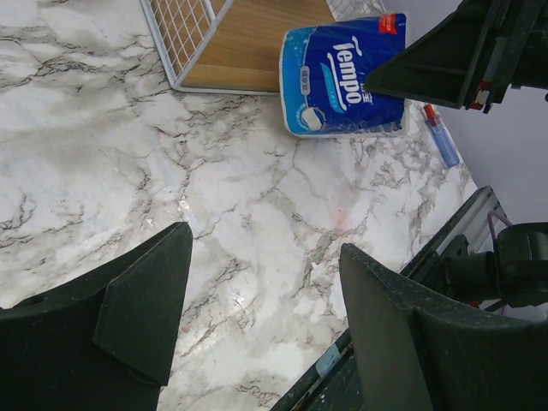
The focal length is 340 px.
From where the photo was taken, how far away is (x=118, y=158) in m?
0.251

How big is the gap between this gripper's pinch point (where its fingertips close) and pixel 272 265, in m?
0.161

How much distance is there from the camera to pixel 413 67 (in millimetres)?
253

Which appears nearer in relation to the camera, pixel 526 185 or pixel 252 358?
pixel 252 358

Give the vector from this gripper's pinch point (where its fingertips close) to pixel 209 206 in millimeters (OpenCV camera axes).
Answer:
(-51, -21, 137)

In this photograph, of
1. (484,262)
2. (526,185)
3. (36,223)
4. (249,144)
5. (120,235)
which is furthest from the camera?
(526,185)

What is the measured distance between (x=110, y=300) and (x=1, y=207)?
17.6 cm

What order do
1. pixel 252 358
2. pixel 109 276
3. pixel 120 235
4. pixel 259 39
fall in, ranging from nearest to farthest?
1. pixel 109 276
2. pixel 120 235
3. pixel 252 358
4. pixel 259 39

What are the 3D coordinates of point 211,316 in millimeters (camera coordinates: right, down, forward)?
(-50, 82, 258)

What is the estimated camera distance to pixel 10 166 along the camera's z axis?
0.684ft

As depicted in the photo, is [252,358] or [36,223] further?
[252,358]

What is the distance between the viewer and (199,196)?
0.283m

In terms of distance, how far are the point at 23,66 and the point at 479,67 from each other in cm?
31.4

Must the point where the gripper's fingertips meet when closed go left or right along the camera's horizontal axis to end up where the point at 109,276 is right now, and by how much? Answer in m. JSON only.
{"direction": "left", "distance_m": 0.039}

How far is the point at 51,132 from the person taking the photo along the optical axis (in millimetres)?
229

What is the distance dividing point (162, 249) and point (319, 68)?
0.232 meters

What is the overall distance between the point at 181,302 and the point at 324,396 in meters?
0.226

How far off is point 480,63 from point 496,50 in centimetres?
1.1

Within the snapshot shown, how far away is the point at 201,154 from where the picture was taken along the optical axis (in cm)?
29.7

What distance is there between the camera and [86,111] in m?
0.248

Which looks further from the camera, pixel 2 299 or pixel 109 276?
pixel 2 299

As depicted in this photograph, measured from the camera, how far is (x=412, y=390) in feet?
0.224

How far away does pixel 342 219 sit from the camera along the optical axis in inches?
15.11

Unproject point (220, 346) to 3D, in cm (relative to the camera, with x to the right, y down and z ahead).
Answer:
(-4.2, 10.4, 25.4)

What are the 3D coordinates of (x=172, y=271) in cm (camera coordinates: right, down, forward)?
(-3.7, 2.2, 12.0)

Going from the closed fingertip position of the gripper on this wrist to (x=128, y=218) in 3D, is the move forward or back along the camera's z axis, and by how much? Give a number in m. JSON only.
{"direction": "forward", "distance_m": 0.093}

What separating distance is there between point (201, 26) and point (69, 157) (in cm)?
13.7
